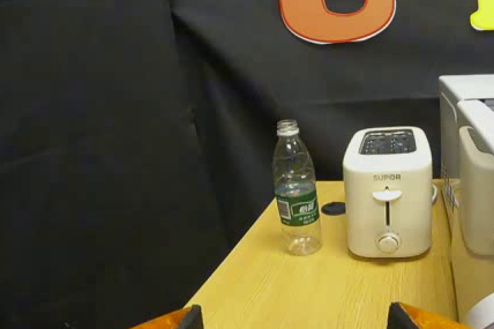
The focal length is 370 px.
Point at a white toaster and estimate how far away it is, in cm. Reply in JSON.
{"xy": [387, 155], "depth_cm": 48.7}
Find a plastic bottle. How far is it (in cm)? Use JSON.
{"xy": [294, 181], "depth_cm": 49.1}
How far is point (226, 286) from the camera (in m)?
0.453
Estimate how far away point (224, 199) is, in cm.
94.5
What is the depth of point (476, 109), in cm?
36.3
